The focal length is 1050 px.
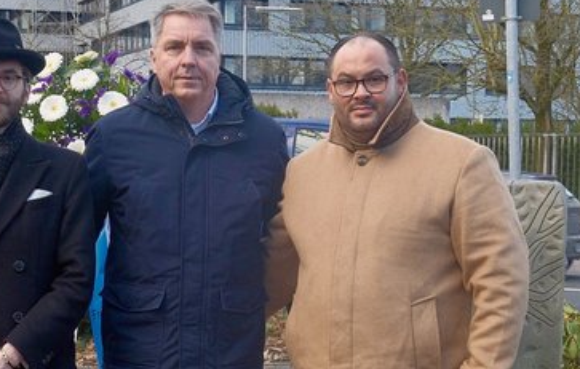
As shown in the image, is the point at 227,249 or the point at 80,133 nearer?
the point at 227,249

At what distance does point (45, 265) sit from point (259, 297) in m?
0.70

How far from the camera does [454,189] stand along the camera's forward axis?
3006mm

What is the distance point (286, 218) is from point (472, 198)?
24.4 inches

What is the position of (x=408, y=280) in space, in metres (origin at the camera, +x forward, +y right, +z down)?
(3.02, 0.34, 0.27)

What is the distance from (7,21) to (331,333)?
58.4 inches

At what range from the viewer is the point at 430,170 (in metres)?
3.05

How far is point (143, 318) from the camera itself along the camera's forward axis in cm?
337

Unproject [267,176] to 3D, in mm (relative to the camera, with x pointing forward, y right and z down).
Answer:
(3472, -74, -27)

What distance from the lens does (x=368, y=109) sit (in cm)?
310

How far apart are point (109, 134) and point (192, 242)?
48 centimetres

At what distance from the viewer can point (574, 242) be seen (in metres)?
15.0

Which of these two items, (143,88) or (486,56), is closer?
(143,88)

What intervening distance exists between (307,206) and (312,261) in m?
0.17

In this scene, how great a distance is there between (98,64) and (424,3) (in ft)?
62.8

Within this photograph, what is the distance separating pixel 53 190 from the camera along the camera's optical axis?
336 centimetres

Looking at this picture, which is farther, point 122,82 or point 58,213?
point 122,82

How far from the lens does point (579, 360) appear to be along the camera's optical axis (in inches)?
187

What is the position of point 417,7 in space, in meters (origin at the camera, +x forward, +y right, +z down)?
(23.52, 2.89, -4.01)

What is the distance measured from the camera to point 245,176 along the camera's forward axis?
3.42m

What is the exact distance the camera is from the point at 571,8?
2220 centimetres

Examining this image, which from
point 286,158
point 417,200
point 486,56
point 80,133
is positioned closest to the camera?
point 417,200

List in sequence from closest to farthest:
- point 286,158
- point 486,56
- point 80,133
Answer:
point 286,158 → point 80,133 → point 486,56
